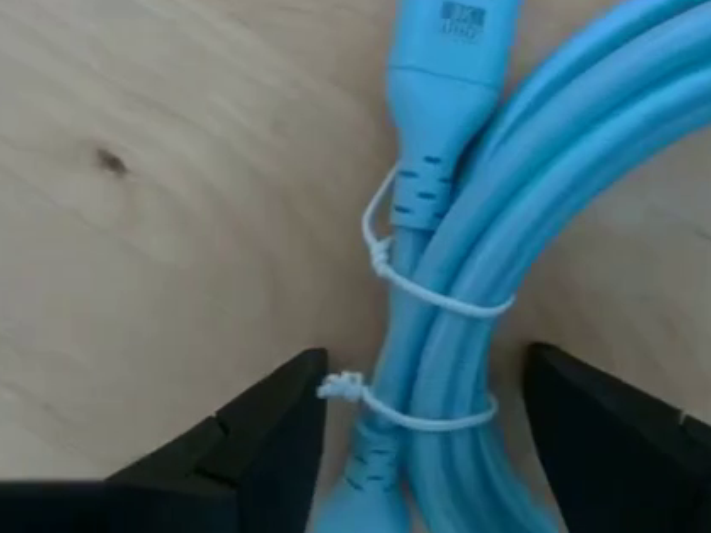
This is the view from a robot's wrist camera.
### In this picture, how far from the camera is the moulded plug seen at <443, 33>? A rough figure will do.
about 9 cm

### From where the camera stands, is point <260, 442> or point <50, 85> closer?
point <260, 442>

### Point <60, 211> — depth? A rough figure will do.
about 11 cm

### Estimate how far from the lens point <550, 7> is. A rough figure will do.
about 9 cm

